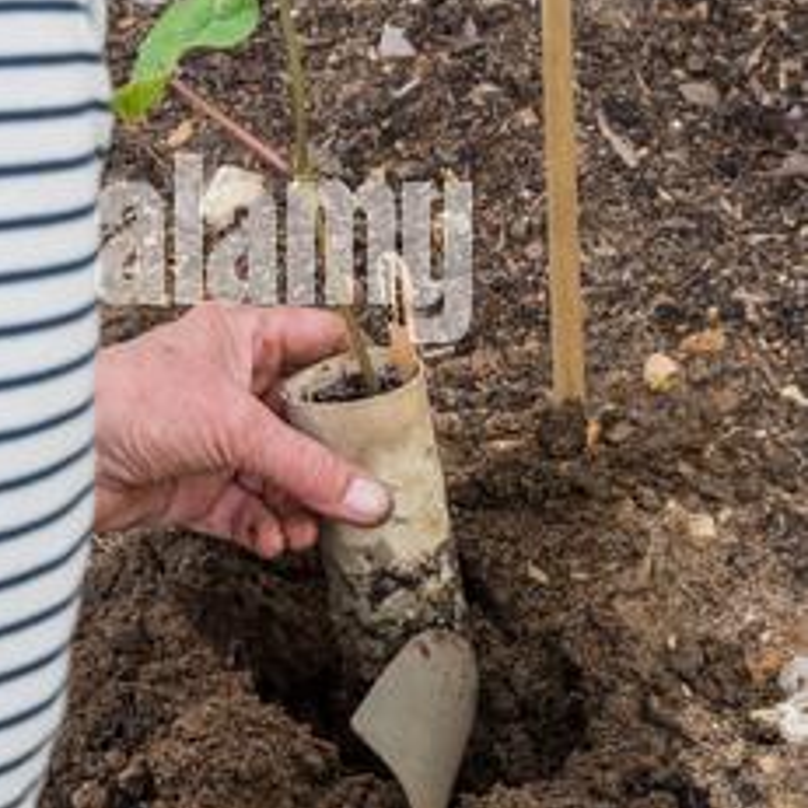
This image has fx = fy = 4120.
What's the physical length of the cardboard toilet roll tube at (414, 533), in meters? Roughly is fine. In real life, the cardboard toilet roll tube at (414, 533) is about 0.10 meters long.
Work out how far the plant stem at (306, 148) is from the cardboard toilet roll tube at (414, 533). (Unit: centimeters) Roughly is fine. Measured in 3D, the distance from the plant stem at (306, 148) to the cardboard toilet roll tube at (414, 533) is 13 centimeters.
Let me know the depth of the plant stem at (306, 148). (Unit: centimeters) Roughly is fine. Along the camera's viewing axis, the plant stem at (306, 148) is 132 centimeters out.
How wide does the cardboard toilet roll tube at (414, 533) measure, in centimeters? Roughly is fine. The cardboard toilet roll tube at (414, 533) measures 4 centimeters across.
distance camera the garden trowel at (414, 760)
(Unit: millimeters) The depth of the garden trowel at (414, 760) is 1314 millimeters.
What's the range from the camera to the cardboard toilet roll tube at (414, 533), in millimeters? Relative to the camera, the cardboard toilet roll tube at (414, 533) sits at a depth of 1343 millimeters.
